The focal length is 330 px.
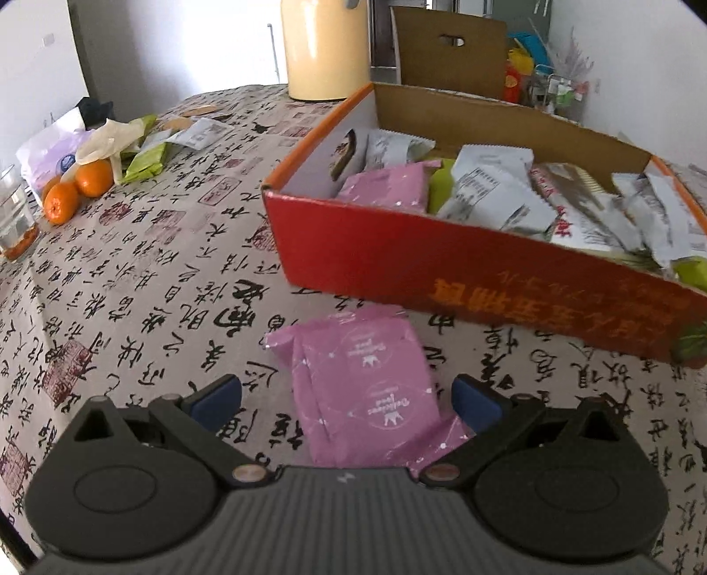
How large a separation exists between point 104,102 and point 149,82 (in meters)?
0.926

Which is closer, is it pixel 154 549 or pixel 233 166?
pixel 154 549

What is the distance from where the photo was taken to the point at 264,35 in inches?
78.07

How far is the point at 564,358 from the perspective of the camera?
0.158 metres

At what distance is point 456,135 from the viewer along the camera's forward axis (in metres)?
0.298

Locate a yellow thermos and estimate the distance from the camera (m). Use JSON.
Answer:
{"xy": [327, 48], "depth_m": 0.385}

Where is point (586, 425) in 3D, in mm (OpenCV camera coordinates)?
(67, 36, 70)

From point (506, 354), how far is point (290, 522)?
15.2cm

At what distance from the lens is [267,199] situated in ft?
0.491

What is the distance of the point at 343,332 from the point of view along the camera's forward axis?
0.153 meters

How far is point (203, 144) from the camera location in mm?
353

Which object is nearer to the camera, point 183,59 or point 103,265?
point 103,265

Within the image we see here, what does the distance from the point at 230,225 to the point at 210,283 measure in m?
0.060

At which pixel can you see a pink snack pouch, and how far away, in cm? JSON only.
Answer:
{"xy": [366, 389], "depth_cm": 13.5}

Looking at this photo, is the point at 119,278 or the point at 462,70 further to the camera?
the point at 462,70

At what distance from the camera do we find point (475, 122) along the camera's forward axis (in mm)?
281

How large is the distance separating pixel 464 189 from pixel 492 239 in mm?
45

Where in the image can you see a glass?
(16,217)

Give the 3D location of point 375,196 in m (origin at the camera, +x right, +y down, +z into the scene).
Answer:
(0.017, -0.061, 0.196)

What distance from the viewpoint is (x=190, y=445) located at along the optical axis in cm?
6.6
